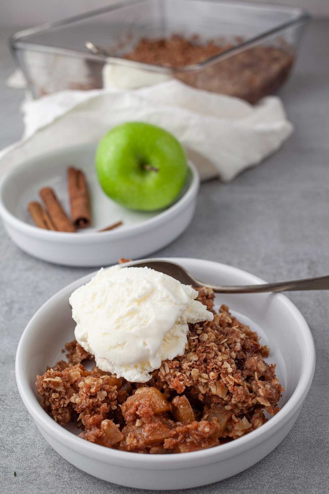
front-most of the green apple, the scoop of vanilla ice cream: the scoop of vanilla ice cream
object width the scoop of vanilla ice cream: 8 centimeters
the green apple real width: 7 centimeters
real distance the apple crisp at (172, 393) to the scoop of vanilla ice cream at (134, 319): 4 centimeters
